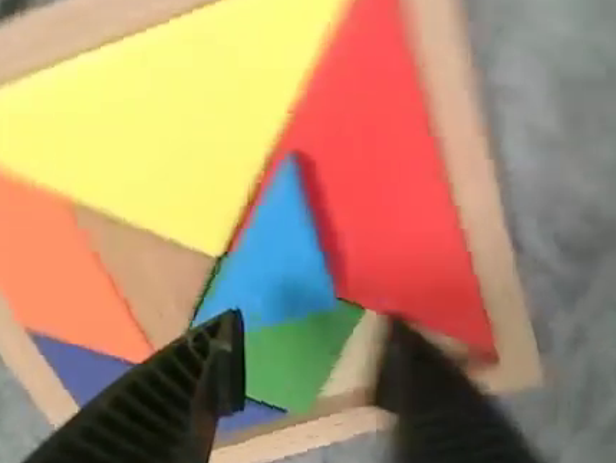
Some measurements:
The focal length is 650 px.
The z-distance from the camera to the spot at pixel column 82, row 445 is 3.4 inches.
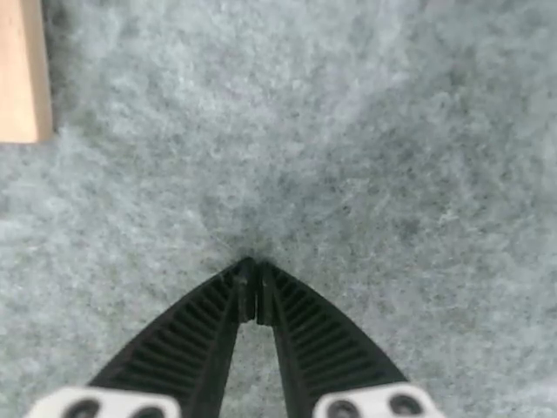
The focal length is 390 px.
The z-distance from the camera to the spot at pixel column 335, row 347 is 3.6 inches.
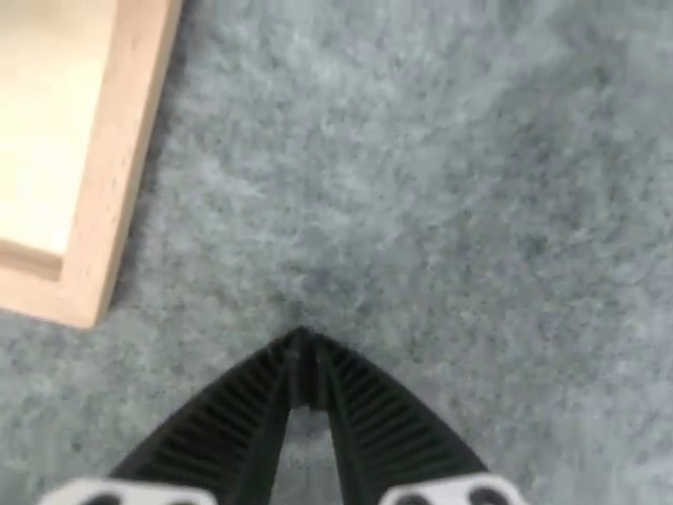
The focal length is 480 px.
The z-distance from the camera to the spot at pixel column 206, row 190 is 4.3 inches.
